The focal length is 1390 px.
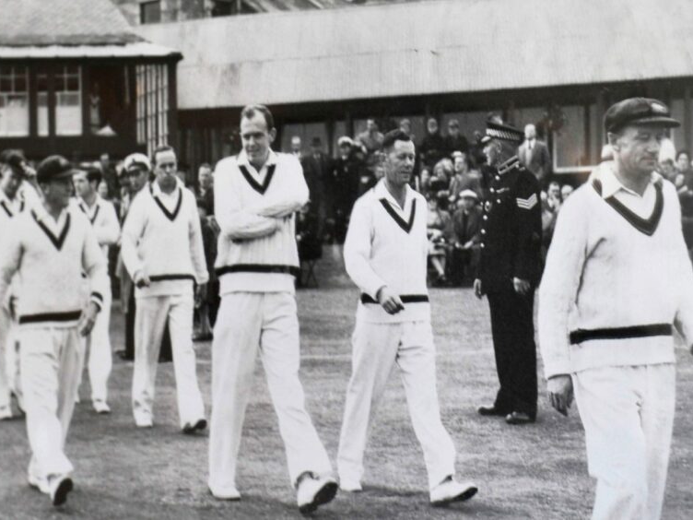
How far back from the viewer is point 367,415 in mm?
5632

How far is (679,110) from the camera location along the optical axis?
536 cm

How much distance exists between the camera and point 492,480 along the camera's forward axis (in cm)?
559

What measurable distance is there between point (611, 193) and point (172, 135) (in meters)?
2.85

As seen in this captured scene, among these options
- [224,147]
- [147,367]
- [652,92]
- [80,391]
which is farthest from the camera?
[80,391]

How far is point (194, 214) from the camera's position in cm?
765

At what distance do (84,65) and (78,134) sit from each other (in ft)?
11.0

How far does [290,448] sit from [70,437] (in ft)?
7.48

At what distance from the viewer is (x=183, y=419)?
7.31 m

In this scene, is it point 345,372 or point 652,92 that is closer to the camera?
point 652,92

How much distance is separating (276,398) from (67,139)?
6.60m

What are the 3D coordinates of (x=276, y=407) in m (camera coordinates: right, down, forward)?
(-0.29, 0.60, 5.64)

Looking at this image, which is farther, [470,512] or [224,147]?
[224,147]

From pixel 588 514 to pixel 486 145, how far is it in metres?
1.53

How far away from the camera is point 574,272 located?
3.87 meters

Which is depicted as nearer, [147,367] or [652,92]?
[652,92]

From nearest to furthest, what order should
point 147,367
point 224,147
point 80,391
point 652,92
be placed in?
point 652,92 < point 224,147 < point 147,367 < point 80,391

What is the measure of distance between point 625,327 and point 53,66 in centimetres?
469

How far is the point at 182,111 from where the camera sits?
5862mm

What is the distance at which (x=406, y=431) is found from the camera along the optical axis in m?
6.73

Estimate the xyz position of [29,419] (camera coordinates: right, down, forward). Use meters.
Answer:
(-1.37, 0.69, 5.96)

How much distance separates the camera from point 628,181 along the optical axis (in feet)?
12.7

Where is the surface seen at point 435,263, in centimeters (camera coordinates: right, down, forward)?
(44, 2, 695)
